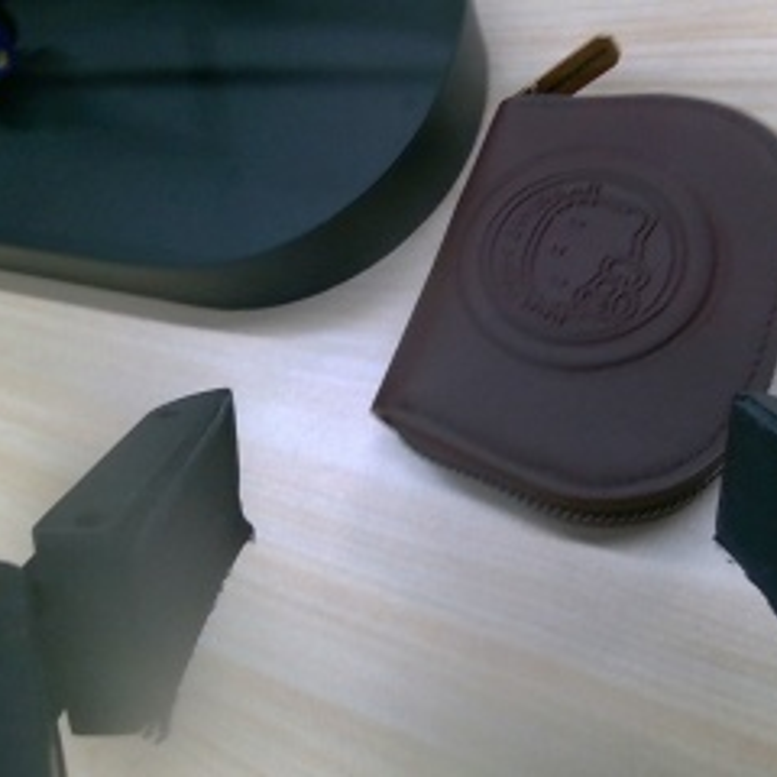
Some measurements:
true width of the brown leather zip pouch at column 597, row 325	8.3 centimeters.
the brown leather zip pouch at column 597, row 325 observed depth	16.2 centimeters.
